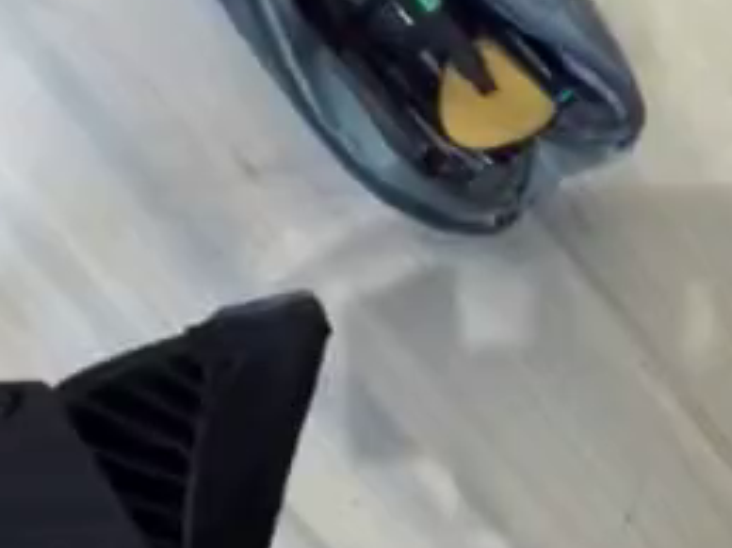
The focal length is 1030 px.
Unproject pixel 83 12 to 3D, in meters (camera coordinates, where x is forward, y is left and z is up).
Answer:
(0.406, 0.102, 0.097)

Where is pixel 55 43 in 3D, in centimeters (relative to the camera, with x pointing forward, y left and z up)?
(40.8, 11.3, 8.6)

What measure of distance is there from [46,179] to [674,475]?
26.8 centimetres

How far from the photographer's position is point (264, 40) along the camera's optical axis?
32.4cm

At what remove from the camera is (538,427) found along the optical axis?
40.7 cm

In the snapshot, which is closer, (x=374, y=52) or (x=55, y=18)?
(x=374, y=52)

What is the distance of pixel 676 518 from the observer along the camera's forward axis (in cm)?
40.5

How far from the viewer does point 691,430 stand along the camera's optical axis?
40.1 cm

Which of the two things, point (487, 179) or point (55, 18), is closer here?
point (487, 179)

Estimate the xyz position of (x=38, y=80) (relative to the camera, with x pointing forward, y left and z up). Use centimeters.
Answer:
(41.1, 11.9, 7.3)

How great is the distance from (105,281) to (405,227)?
115 mm

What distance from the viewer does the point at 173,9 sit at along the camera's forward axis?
0.40 m

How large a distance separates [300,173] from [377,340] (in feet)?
0.23

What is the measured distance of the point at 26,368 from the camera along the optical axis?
16.74 inches

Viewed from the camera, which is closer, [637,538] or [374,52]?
[374,52]

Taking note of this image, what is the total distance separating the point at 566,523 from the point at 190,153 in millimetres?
206

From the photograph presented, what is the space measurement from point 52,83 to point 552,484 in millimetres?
245

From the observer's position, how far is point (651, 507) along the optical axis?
406 millimetres

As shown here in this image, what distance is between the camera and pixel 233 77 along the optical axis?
403 mm

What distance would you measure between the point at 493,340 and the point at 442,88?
0.337 feet

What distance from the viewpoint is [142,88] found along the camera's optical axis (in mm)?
407
